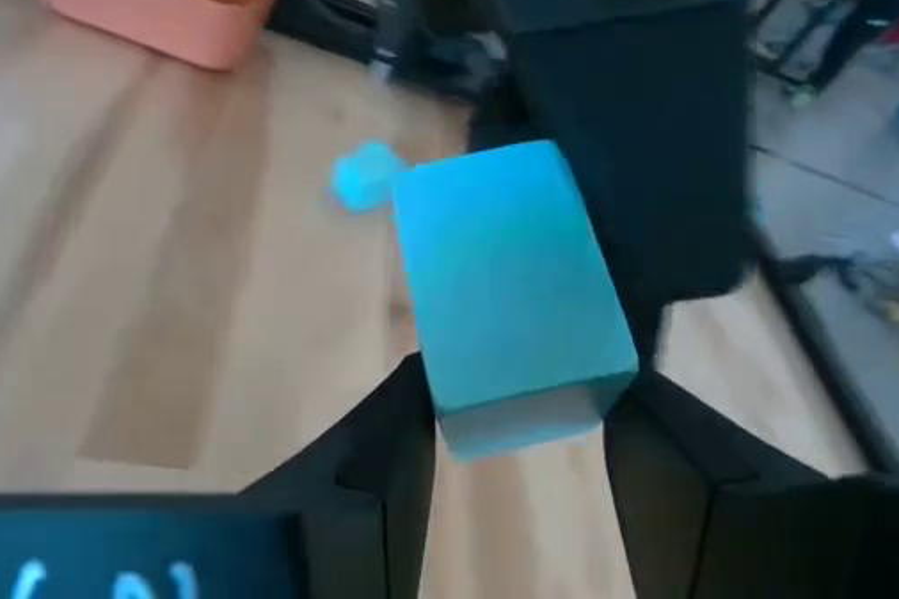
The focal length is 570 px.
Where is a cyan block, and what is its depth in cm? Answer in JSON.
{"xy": [528, 352], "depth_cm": 8.1}
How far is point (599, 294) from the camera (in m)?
0.083
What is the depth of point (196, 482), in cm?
25.2
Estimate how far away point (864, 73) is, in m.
3.768
